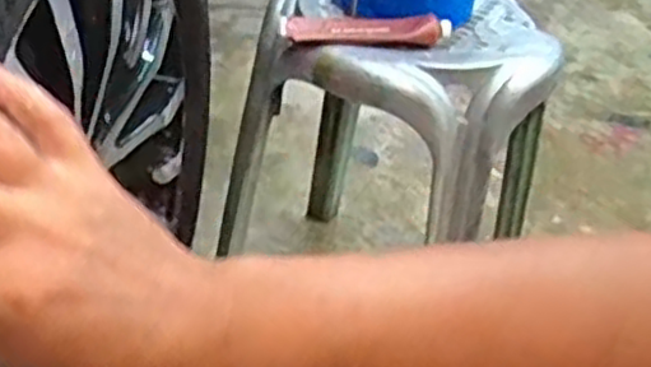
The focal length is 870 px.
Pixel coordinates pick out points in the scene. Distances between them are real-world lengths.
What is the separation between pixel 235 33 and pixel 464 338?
1681 millimetres

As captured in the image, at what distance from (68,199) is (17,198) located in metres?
0.021

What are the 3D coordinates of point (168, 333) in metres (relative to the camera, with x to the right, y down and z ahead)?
(-0.059, 0.056, 0.330)

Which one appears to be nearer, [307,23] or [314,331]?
[314,331]

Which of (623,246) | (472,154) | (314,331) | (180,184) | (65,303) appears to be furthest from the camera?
(180,184)

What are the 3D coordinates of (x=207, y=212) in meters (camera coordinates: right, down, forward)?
(-0.190, 0.045, 1.384)

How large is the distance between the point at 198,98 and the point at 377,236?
1.509ft

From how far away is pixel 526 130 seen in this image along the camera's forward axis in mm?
1089

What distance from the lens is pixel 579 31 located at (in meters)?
2.128

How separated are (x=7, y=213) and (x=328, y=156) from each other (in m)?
1.019

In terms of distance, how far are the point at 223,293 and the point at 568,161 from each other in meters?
1.372

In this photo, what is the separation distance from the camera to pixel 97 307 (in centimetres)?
31.6

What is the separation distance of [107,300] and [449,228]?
24.55 inches

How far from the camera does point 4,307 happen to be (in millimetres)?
297

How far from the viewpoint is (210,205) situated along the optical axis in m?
1.388

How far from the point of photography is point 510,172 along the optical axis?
1.151m

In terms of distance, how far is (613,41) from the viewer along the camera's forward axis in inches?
82.39

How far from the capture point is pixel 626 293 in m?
0.366

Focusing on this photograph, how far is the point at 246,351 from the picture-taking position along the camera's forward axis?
33.9cm

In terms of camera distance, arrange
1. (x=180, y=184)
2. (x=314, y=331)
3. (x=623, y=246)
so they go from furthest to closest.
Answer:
1. (x=180, y=184)
2. (x=623, y=246)
3. (x=314, y=331)

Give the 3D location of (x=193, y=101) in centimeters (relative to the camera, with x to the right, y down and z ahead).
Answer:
(-15.5, -9.6, 100.7)

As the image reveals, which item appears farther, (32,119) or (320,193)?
(320,193)

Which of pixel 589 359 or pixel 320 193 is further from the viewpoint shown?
pixel 320 193
